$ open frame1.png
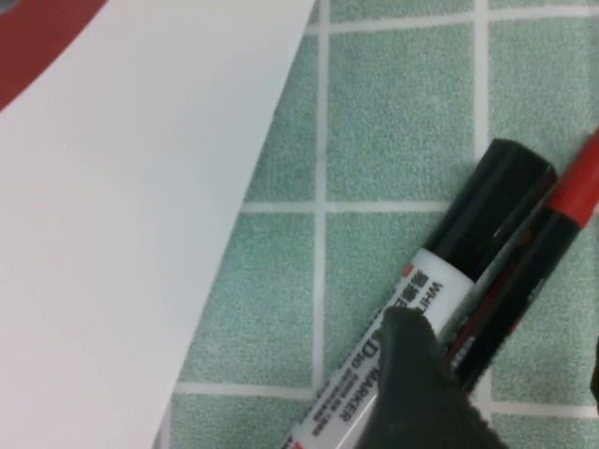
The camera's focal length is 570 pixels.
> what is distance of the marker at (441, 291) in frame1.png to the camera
By my estimate, the marker at (441, 291) in frame1.png is 5.1 inches from the camera.
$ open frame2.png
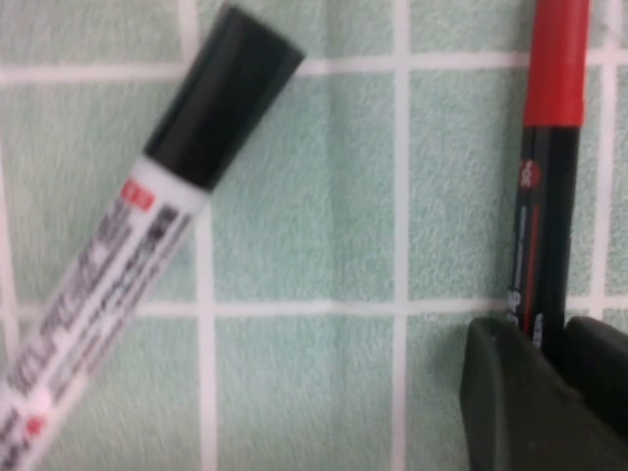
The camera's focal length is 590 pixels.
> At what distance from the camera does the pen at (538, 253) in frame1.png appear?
The distance between the lens and the pen at (538, 253) in frame1.png is 5.1 inches.
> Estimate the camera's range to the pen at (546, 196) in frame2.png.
The distance from the camera to the pen at (546, 196) in frame2.png is 4.2 inches.
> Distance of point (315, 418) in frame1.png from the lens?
Point (315, 418) in frame1.png sits 5.3 inches from the camera.
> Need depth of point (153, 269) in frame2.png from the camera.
Relative to the camera, point (153, 269) in frame2.png sits at a depth of 4.4 inches.
